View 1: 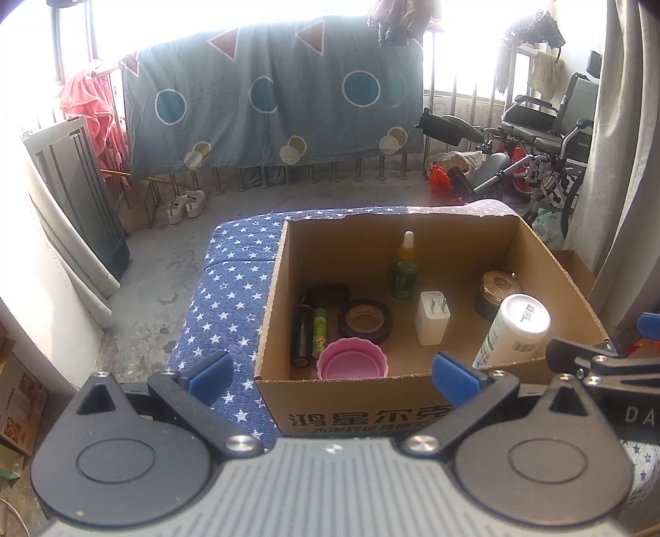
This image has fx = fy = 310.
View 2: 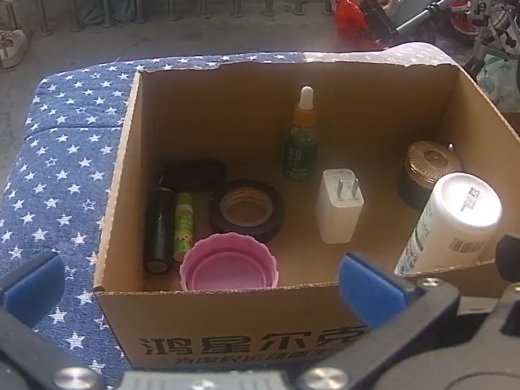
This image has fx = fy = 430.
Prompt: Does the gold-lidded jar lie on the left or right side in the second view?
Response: right

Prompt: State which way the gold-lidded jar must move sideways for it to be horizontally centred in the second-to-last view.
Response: left

